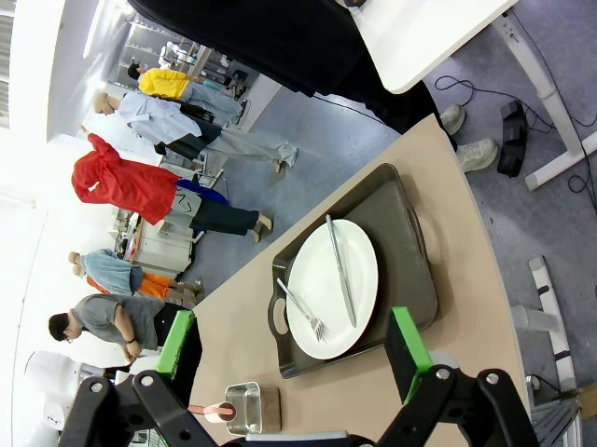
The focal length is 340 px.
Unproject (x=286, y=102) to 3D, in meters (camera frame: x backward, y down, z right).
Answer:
(-3.125, -1.228, -0.118)

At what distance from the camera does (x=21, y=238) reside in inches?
157.63

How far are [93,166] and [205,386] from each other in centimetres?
194.2

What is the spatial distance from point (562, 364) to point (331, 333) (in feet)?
2.930

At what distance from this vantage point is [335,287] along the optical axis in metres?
0.611

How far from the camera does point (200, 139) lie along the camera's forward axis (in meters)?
2.380

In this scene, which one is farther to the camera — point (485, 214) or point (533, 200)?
point (485, 214)

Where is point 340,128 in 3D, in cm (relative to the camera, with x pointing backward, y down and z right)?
(-221.6, -69.0, 28.3)

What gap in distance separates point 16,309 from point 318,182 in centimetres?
455.2

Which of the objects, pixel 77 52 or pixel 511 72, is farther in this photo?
pixel 77 52

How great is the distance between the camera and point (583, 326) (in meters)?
0.815

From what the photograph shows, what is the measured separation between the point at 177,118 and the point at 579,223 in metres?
2.420

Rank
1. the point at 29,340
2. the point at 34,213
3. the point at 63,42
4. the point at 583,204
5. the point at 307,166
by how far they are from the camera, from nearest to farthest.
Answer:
the point at 583,204 < the point at 307,166 < the point at 63,42 < the point at 29,340 < the point at 34,213

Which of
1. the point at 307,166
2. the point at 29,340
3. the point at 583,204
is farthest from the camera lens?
the point at 29,340

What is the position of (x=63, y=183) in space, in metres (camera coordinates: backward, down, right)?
(-4.599, -0.756, -3.851)

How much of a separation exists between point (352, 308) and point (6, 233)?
18.642ft

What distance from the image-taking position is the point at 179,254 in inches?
177.03

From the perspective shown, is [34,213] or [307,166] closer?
[307,166]

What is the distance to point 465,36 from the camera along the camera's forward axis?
507 mm

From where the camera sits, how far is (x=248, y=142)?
258.7 cm

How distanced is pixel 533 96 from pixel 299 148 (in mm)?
1818

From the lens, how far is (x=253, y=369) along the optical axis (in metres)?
0.802

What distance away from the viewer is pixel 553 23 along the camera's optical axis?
1.035 meters
